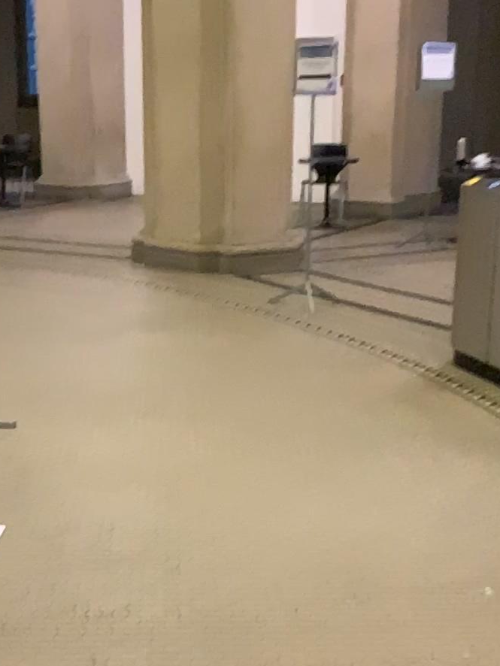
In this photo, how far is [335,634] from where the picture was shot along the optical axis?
337 centimetres

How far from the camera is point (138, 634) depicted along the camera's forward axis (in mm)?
3365

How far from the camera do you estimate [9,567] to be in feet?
12.5

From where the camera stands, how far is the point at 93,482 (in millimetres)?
4578

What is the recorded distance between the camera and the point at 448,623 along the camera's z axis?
345 centimetres
